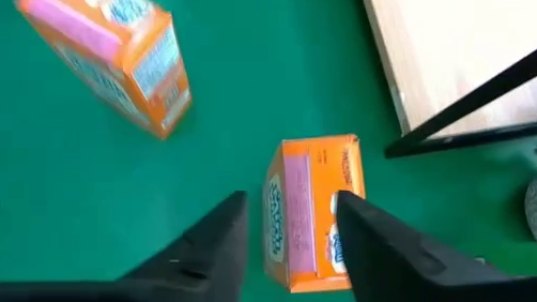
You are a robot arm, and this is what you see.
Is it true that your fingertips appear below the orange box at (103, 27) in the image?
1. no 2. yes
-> 2. yes
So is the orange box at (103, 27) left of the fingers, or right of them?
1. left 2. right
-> 1. left
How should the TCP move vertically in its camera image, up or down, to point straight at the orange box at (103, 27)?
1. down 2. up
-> 2. up
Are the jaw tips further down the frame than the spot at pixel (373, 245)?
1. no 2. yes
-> 1. no
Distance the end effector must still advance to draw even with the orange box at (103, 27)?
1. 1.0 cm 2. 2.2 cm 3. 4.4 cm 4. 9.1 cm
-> 4. 9.1 cm
